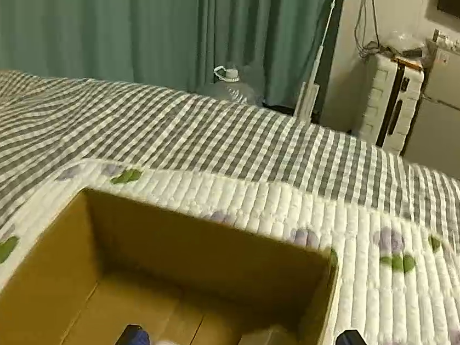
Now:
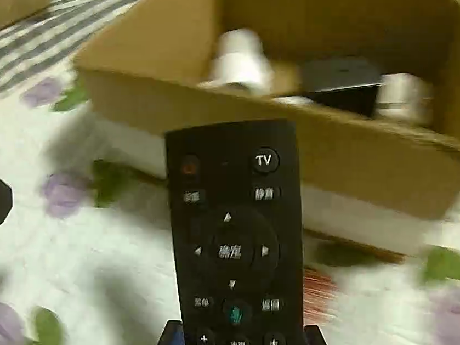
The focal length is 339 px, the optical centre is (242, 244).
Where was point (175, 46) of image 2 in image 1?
[58, 299]
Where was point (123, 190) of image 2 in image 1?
out of view
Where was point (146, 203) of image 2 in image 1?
out of view
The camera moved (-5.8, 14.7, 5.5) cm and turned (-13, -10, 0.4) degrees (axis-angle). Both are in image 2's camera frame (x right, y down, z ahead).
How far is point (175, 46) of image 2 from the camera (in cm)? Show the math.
Match in image 1: (58, 299)
Lens distortion: too large to triangulate
Depth ≈ 23.7 cm
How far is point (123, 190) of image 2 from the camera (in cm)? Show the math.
Match in image 1: out of view, so can't triangulate
Depth ≈ 22.4 cm
